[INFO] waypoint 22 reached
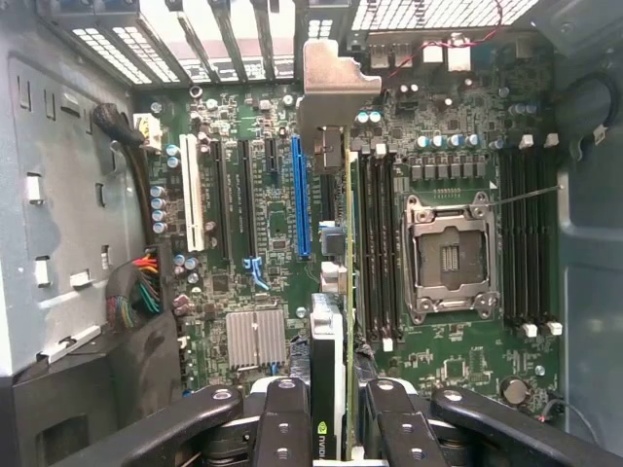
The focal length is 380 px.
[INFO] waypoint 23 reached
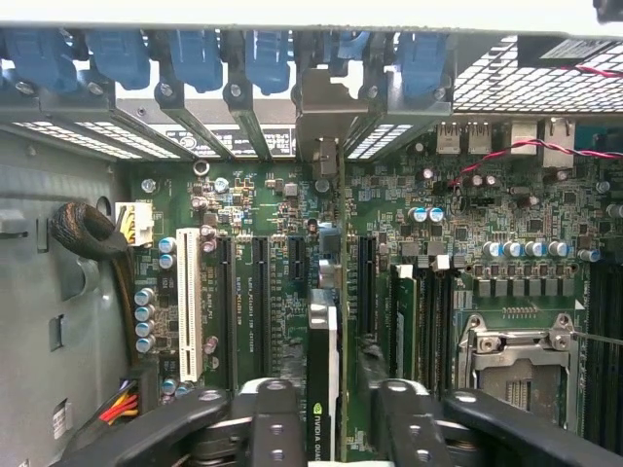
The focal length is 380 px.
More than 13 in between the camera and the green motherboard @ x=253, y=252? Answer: No
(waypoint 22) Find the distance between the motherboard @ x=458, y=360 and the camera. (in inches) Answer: 12
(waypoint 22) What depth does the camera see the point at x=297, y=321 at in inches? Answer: 12
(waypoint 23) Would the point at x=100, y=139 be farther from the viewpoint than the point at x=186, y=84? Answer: Yes
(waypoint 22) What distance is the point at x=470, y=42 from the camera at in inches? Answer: 11
